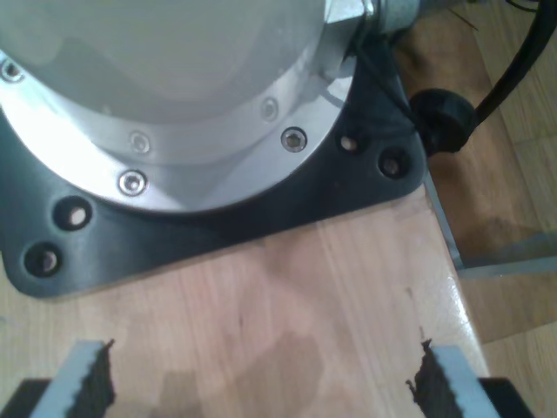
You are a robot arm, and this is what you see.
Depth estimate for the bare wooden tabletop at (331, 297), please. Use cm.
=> 18.7 centimeters
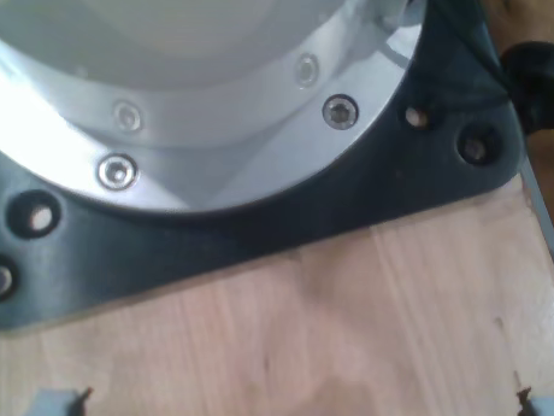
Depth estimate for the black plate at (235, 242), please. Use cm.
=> 18.4 centimeters
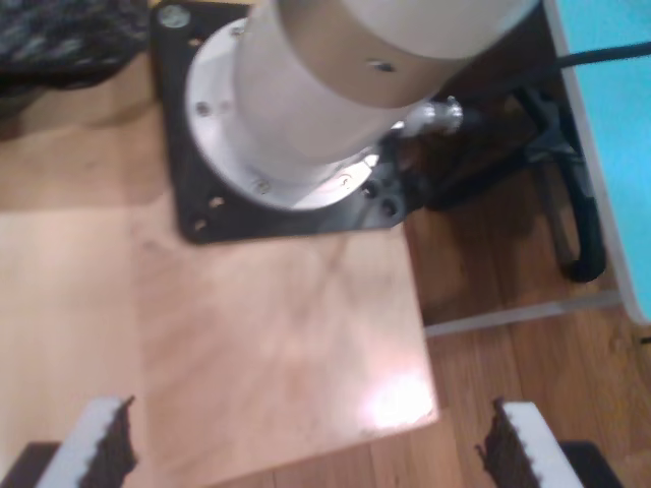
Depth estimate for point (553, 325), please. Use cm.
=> 135.4 centimeters
